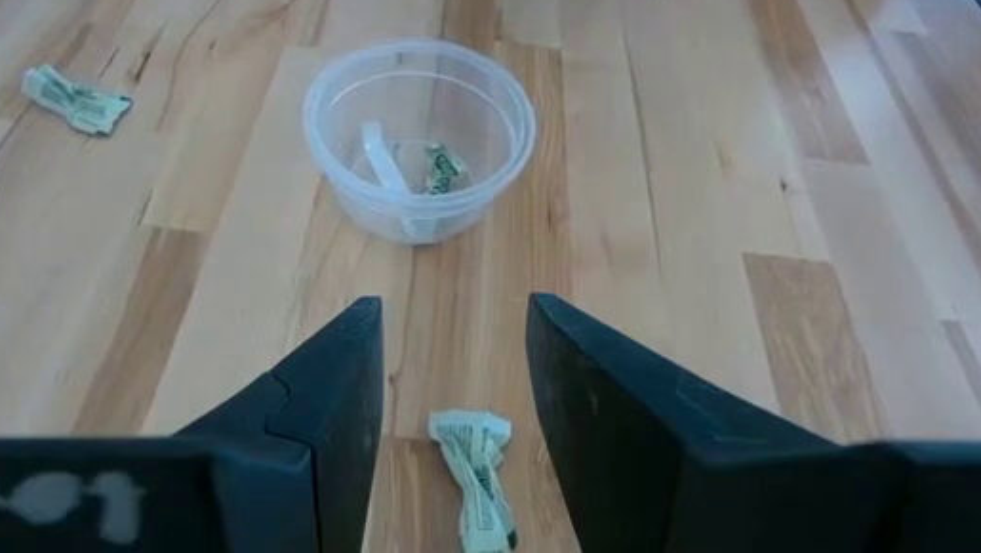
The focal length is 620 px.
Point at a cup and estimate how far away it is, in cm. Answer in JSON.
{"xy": [418, 138], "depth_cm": 34.8}
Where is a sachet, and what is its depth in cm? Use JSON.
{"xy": [475, 471], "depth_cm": 23.7}
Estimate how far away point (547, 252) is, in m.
0.305
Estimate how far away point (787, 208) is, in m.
0.330
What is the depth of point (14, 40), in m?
0.379
